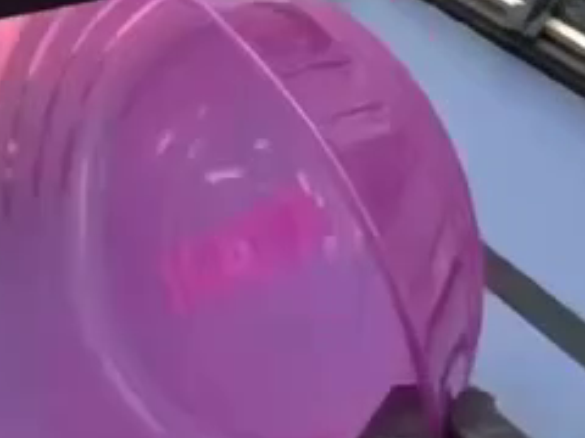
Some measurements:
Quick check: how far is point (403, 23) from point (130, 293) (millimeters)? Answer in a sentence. Between point (403, 23) and point (130, 293), the distance is 465 millimeters.
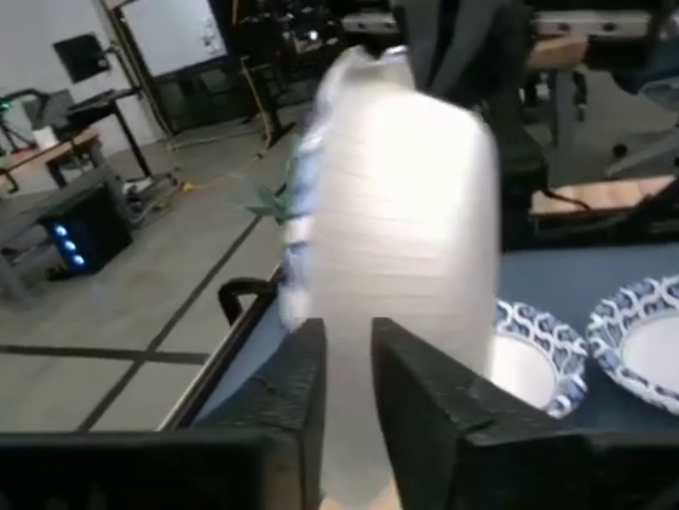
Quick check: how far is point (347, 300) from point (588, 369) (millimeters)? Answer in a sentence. Between point (347, 300) and point (588, 369), the distance is 454 millimeters.
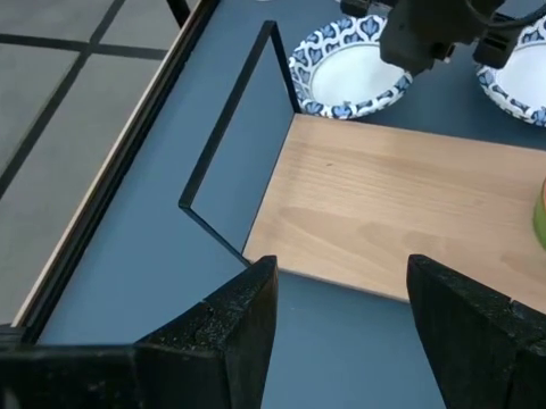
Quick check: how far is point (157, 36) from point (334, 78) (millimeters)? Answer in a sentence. Between point (157, 36) and point (334, 78), the distance is 1788 millimeters.
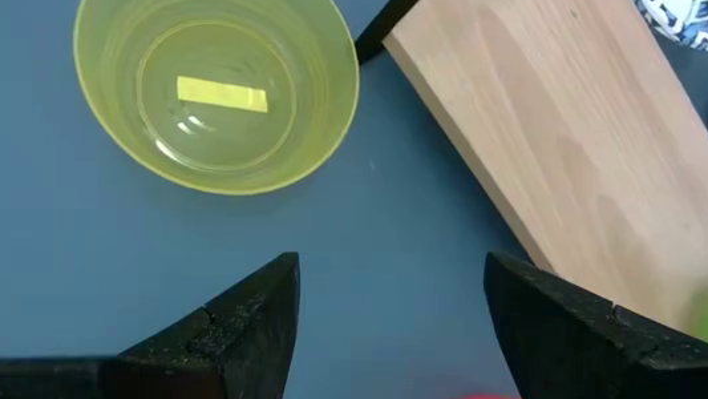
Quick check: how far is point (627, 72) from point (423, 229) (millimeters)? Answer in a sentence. Between point (627, 72) and point (423, 229), the distance is 196 millimeters.
